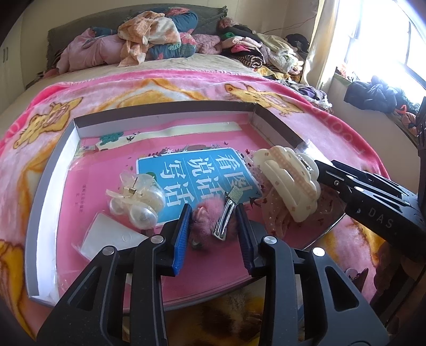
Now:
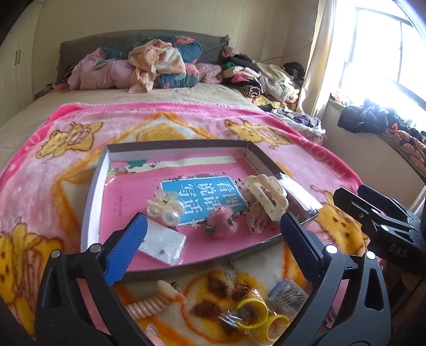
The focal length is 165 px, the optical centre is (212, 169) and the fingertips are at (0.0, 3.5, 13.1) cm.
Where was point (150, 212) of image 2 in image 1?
[113, 209]
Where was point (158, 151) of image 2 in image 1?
[138, 118]
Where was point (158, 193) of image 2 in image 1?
[125, 178]
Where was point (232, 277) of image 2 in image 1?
[240, 304]
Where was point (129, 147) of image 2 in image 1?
[103, 117]
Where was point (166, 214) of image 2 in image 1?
[135, 212]
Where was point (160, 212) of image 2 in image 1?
[126, 209]
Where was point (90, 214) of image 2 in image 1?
[40, 215]
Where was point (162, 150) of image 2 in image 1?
[143, 118]
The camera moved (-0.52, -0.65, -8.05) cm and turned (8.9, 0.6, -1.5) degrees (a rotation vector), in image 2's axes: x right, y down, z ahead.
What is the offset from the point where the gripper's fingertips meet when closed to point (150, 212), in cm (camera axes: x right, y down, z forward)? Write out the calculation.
Same point in image 1: (113, 209)
Lens distortion: too large to triangulate
Depth by eye: about 18.3 cm
Right of the camera: about -7.5 cm
Down from the camera: about 5.2 cm
Offset = (right, down, depth) - fingertips = (-7.5, 5.2, 18.3) - (0.0, 3.5, 13.1) = (-7.5, 1.7, 5.2) cm
Between the fingers? no
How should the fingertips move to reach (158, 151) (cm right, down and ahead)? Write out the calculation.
Same point in image 1: (138, 118)
Lens distortion: too large to triangulate
Depth by eye: about 29.9 cm
Right of the camera: about -10.2 cm
Down from the camera: about -3.5 cm
Offset = (right, down, depth) - fingertips = (-10.2, -3.5, 29.9) - (0.0, 3.5, 13.1) = (-10.2, -7.0, 16.8) cm
Between the fingers? no
